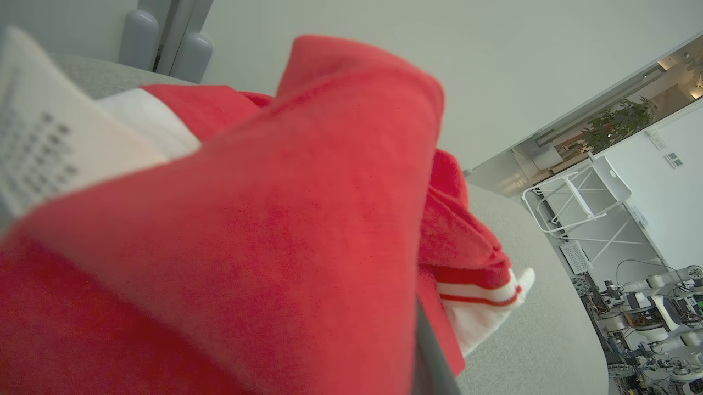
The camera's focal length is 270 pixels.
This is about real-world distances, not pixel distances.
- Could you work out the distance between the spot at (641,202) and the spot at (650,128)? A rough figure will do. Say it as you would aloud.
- Two feet
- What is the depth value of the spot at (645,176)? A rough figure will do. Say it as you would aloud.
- Seven feet
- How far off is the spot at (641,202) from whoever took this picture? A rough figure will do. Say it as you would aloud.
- Seven feet
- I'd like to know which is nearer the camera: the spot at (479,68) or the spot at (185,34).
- The spot at (185,34)
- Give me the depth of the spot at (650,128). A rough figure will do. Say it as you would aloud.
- Seven feet
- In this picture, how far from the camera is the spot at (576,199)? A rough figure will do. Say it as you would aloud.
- Seven feet
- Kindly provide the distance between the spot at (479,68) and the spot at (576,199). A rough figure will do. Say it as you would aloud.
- Seven feet
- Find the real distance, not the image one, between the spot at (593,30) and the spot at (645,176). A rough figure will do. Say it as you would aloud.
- Eight feet
